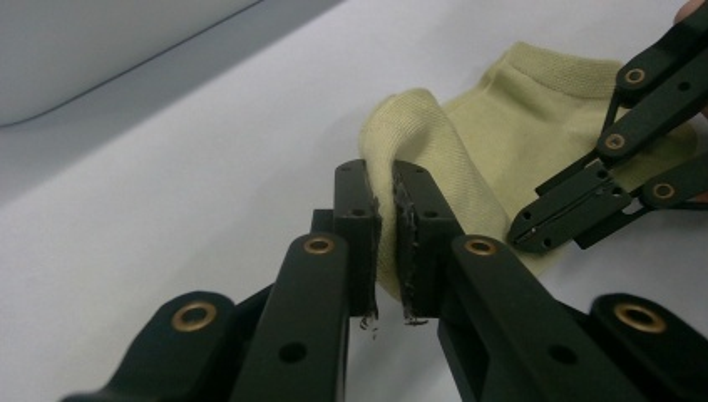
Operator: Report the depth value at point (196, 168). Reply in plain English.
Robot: Measured from the camera, point (196, 168) is 0.151 m away.
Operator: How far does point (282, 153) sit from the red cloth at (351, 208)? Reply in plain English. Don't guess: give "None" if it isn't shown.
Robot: None
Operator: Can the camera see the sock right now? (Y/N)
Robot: Y
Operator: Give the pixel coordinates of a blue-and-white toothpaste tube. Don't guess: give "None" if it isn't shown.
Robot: None
